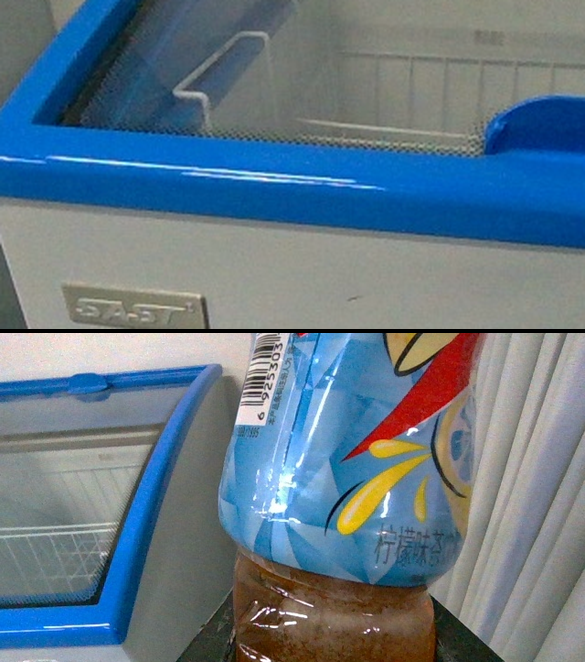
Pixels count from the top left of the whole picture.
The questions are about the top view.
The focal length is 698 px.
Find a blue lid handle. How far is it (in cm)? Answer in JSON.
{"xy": [580, 129], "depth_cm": 28.3}
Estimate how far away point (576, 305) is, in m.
0.290
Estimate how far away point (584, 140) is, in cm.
28.4
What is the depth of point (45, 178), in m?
0.295
